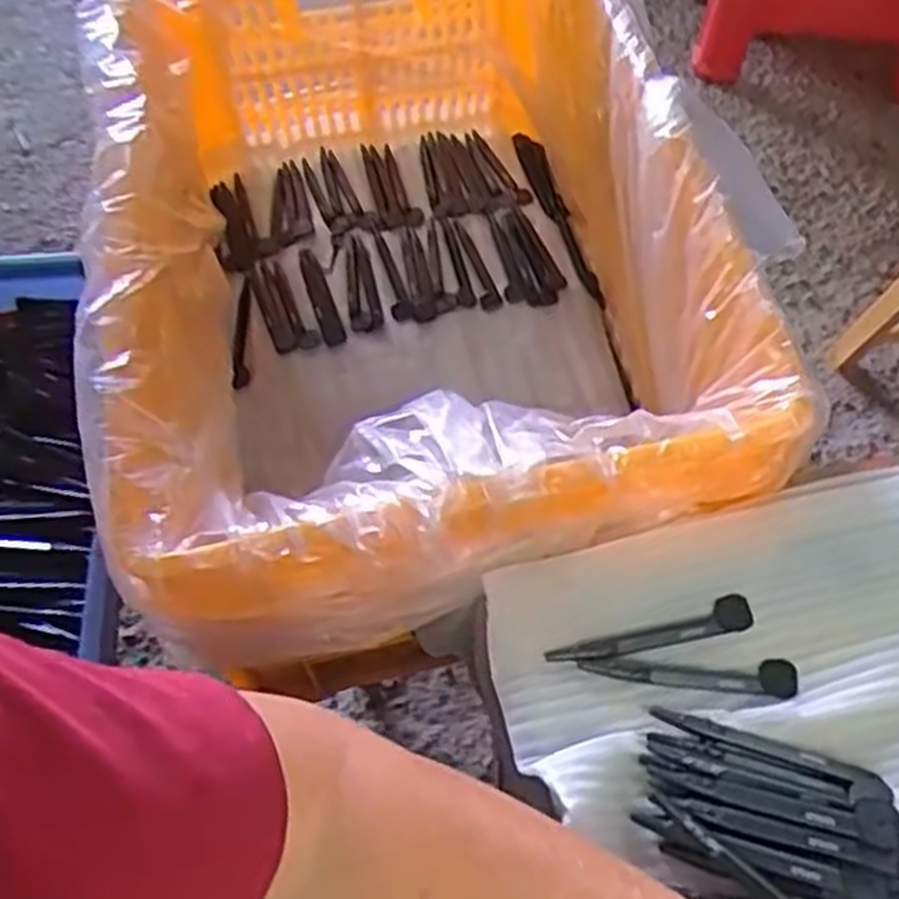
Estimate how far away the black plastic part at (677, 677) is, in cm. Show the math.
Opposite edges: (579, 667), (797, 669)
Real size: about 9.9 cm
Size in the image = sqrt((797 - 579)^2 + (669 - 667)^2) = 218 px
Focal length: about 950 px
Depth = focal length * real size / size in the image = 950 * 9.9 / 218 = 43.1 cm
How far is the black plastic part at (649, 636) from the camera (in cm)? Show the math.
Opposite edges: (544, 654), (751, 609)
Real size: about 9.8 cm
Size in the image = sqrt((751 - 544)^2 + (654 - 609)^2) = 212 px
Depth = focal length * real size / size in the image = 950 * 9.8 / 212 = 43.9 cm
